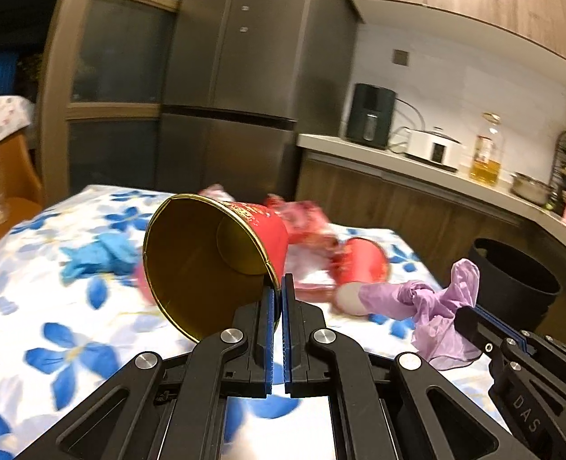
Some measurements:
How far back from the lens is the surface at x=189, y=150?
That's 113.9 cm.
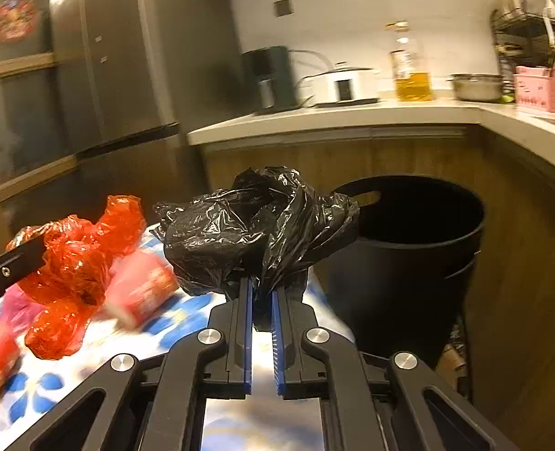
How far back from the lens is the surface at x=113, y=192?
That's 112.4 cm.
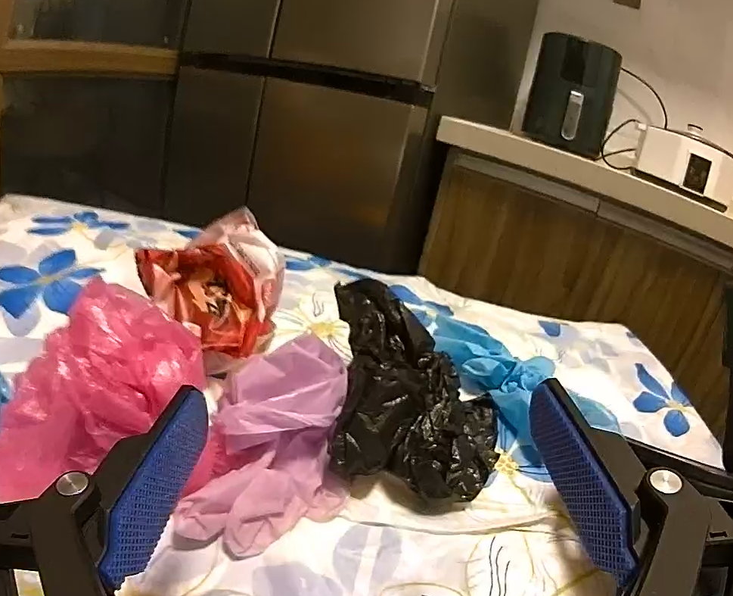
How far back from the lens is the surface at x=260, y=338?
That's 27.4 cm.
